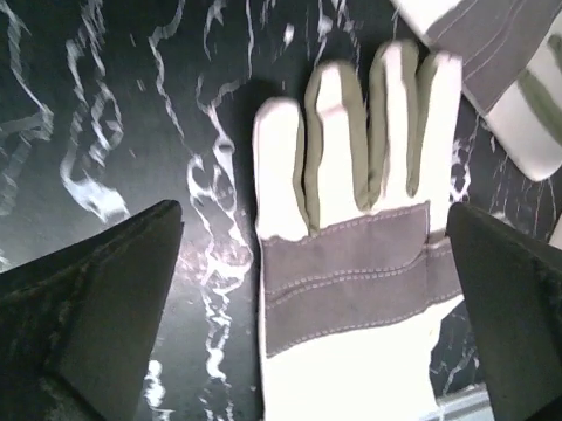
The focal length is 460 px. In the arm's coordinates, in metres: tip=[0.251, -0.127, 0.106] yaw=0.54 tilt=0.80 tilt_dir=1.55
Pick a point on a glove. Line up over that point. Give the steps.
Glove: pixel (361, 287)
Where the gripper would land: (223, 154)
Error right in the picture ≈ 0.079 m
Error up in the picture ≈ -0.088 m
Picture right, in the arm's axes = (cos(yaw), sin(yaw)) = (cos(0.54), sin(0.54)) = (0.858, 0.514)
Picture up, in the arm's axes = (-sin(yaw), cos(yaw)) = (-0.514, 0.858)
Move = error right × picture right + error up × picture up = 0.079 × (0.858, 0.514) + (-0.088) × (-0.514, 0.858) = (0.113, -0.035) m
Goal = tip + move = (0.251, -0.127) + (0.113, -0.035) = (0.364, -0.162) m
Distance to move = √(0.113² + (-0.035)²) = 0.118 m
Lined up to begin with (within 0.02 m)? 0.118 ≥ 0.02, so no
